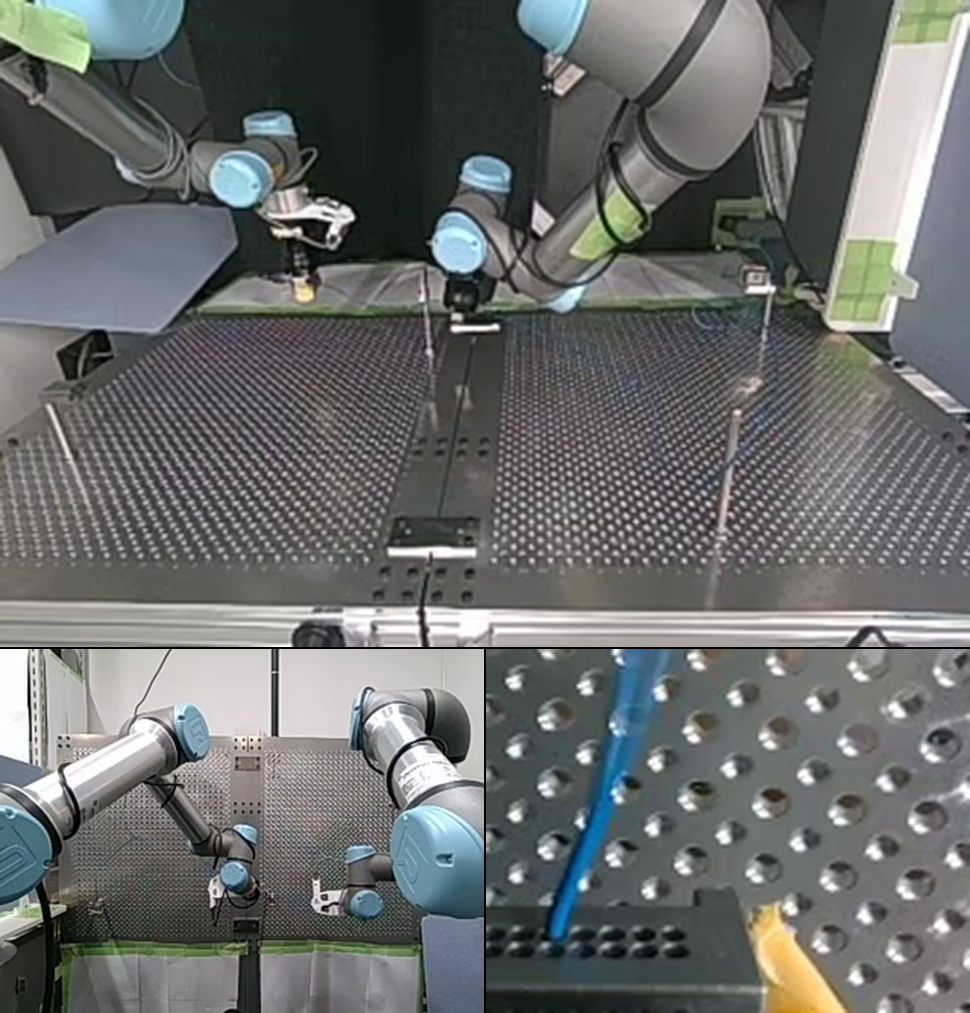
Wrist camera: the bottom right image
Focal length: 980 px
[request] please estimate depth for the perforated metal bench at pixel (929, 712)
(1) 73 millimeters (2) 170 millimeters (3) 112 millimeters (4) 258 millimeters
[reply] 4
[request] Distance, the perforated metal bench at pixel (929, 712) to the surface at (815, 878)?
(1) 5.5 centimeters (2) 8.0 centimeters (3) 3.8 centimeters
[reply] 1
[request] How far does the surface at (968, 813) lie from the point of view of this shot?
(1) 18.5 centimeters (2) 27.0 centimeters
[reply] 2
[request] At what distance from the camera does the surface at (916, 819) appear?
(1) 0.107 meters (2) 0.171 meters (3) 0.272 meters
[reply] 3
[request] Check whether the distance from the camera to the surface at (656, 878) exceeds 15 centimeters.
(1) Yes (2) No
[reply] 1
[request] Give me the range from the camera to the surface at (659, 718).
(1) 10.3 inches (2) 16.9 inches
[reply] 1
